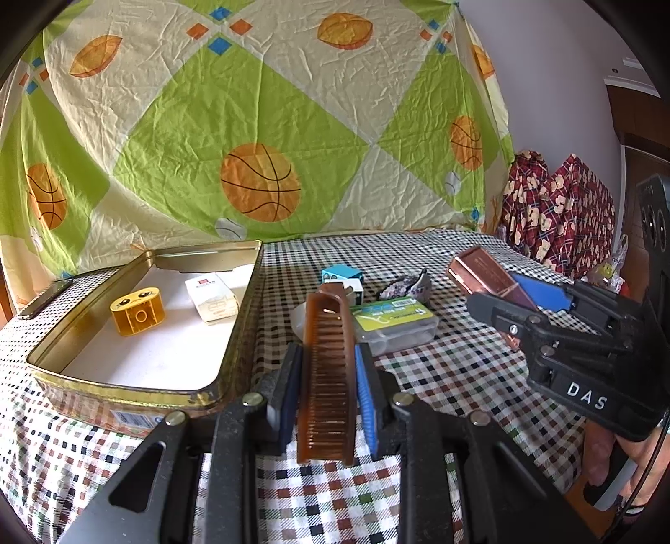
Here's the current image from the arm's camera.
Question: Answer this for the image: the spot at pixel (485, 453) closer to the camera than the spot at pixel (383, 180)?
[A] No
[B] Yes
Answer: B

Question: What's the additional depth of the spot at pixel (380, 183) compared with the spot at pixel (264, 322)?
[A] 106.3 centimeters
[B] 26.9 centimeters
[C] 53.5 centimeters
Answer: B

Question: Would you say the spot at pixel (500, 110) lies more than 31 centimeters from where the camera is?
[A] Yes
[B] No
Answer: A

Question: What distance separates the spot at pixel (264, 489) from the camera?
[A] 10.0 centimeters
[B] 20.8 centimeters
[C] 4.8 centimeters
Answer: A

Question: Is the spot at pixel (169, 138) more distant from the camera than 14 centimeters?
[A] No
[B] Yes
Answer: B

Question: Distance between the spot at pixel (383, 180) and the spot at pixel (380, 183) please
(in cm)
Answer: 0.9 centimeters

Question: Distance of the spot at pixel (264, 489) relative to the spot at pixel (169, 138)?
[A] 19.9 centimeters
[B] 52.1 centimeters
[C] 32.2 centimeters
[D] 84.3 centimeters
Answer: B

